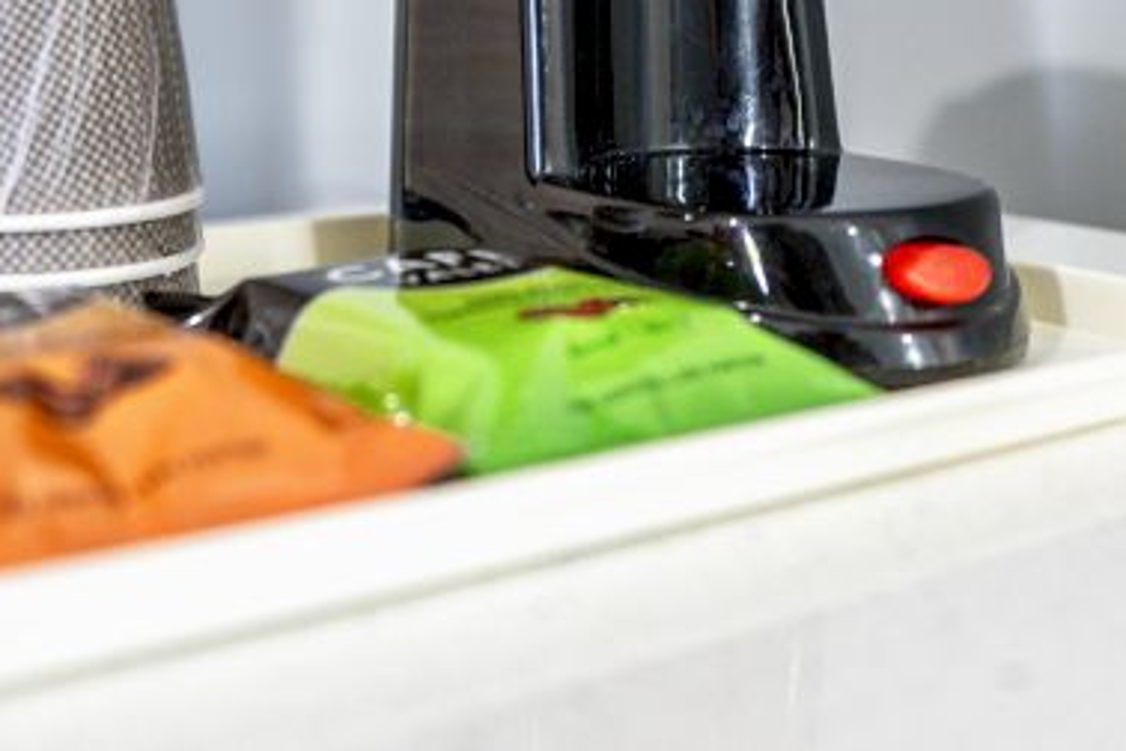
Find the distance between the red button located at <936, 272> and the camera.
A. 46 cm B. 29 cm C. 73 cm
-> C
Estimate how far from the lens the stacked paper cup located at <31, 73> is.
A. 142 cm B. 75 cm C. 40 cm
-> B
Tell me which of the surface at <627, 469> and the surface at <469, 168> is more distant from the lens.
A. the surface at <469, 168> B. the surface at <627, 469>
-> A
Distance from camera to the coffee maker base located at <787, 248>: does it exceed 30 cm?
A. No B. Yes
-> B
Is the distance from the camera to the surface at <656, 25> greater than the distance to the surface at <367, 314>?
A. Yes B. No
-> A
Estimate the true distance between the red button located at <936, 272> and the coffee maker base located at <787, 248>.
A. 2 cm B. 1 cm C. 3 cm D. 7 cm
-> C
